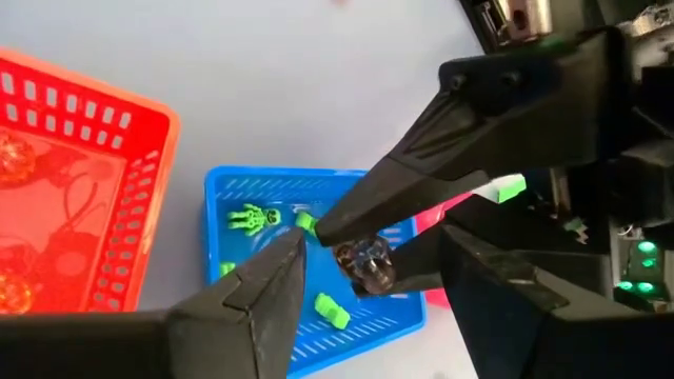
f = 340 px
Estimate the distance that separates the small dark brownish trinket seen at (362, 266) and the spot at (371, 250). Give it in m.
Approximately 0.006 meters.
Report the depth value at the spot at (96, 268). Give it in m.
Approximately 0.176 meters.
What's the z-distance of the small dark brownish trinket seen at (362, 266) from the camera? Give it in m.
Approximately 0.105 meters.
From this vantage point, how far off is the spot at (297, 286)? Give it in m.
Approximately 0.097 meters.
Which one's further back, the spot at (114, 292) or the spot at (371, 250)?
The spot at (114, 292).
